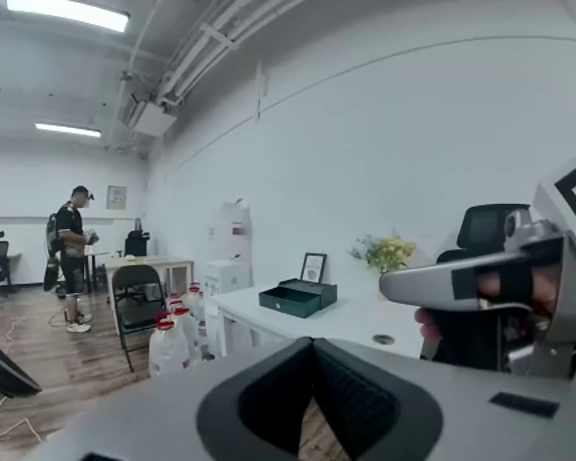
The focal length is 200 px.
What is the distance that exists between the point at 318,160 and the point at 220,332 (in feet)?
3.69

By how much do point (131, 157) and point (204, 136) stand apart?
310.0 centimetres

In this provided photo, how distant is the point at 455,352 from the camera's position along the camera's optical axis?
4.39 inches

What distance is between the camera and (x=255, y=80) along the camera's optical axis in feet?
5.65

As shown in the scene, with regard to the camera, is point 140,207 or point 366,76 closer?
point 366,76

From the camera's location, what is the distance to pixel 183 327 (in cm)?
128.8

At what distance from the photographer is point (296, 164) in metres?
1.35

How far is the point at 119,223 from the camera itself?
3815mm

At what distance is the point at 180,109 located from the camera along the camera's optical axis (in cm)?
276.7

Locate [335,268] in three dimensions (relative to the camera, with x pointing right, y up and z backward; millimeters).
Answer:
(275, -222, -1135)

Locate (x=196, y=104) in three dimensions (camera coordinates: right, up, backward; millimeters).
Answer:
(-1353, 1840, -2596)

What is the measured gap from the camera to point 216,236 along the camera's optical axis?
4.980 feet

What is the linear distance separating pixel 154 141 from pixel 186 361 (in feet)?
14.21

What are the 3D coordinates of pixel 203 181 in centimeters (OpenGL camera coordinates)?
(-98.1, 56.5, -224.4)

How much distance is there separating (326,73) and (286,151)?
62.8 cm

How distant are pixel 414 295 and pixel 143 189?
5.47 meters

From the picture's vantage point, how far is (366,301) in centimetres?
84.1

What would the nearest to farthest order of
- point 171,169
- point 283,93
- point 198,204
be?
point 283,93, point 198,204, point 171,169

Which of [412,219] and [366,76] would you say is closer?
[412,219]

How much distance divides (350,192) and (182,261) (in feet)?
6.85

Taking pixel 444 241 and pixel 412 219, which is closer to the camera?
pixel 444 241

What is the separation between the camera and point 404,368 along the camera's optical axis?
62 mm

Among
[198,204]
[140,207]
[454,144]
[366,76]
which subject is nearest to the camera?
[454,144]
